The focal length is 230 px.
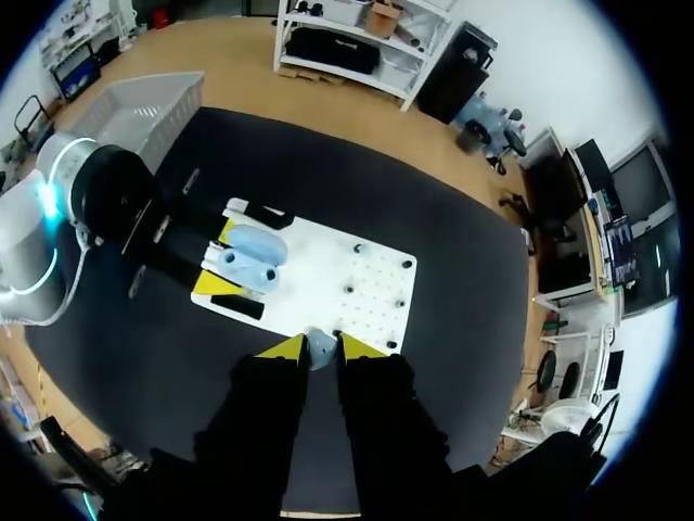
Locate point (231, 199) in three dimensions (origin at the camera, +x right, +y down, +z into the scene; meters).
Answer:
(-0.147, -0.080, 0.308)

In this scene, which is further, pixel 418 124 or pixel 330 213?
pixel 418 124

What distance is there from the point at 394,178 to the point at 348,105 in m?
1.473

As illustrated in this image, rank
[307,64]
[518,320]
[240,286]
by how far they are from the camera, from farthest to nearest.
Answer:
1. [307,64]
2. [518,320]
3. [240,286]

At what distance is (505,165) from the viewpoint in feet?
5.908

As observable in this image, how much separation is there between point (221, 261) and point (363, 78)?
195.4 cm

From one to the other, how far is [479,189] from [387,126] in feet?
2.957

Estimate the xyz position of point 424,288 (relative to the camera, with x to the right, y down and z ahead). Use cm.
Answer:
(14.7, 5.5, 34.3)

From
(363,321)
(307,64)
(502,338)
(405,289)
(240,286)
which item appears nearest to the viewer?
(240,286)

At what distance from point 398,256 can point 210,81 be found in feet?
6.828

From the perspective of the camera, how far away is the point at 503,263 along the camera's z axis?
1.338 feet

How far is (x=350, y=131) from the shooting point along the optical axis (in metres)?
1.407

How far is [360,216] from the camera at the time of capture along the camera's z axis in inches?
13.86

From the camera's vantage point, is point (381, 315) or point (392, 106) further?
point (392, 106)

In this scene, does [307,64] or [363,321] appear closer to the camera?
[363,321]

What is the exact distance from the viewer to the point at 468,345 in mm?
334

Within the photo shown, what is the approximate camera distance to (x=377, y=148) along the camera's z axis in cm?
141.1

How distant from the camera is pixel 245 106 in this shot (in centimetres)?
130.8

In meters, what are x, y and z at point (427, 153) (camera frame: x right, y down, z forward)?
(0.720, -0.753, 1.509)

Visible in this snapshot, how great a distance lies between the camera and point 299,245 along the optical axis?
1.017 ft

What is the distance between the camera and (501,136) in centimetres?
148.2

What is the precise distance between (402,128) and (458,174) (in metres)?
0.558

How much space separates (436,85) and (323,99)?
983mm
